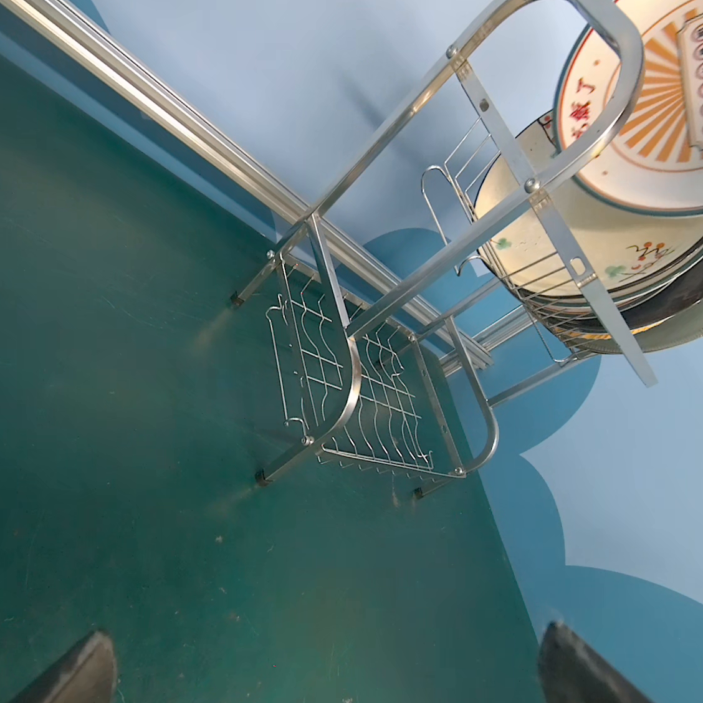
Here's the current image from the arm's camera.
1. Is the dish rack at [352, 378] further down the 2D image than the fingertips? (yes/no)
no
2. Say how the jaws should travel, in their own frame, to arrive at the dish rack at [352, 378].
right: 2.4 centimetres, down: 5.7 centimetres, forward: 25.9 centimetres
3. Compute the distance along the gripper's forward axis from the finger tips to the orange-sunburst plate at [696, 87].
approx. 29.5 centimetres
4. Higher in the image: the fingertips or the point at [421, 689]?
the fingertips
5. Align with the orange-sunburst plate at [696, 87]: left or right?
right
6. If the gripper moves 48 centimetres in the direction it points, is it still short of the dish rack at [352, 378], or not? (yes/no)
no
